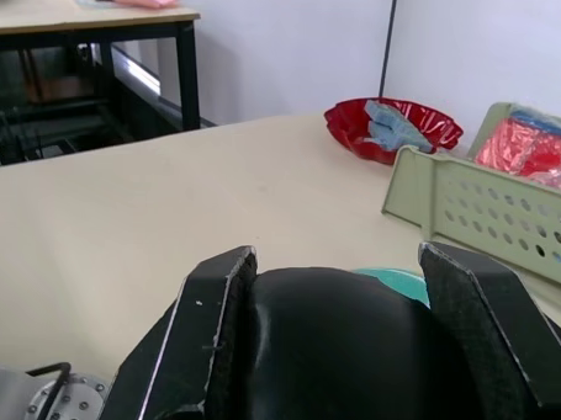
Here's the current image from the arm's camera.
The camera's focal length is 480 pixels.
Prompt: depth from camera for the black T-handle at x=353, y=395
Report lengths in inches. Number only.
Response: 2.5

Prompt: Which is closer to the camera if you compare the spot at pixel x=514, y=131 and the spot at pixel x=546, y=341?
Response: spot at pixel x=546, y=341

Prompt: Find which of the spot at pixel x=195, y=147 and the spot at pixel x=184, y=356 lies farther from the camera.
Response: spot at pixel x=195, y=147

